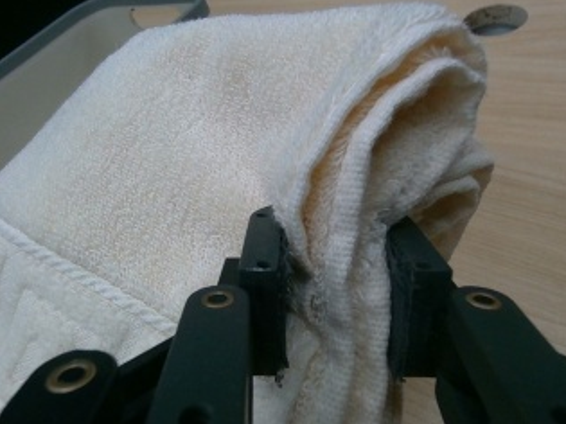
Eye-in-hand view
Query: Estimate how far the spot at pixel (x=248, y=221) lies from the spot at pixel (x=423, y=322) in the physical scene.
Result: Roughly 0.040 meters
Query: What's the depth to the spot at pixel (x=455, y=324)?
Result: Roughly 0.065 meters
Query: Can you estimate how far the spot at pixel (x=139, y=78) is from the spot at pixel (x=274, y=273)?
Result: Roughly 0.081 meters
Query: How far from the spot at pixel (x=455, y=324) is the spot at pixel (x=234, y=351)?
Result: Roughly 0.037 meters
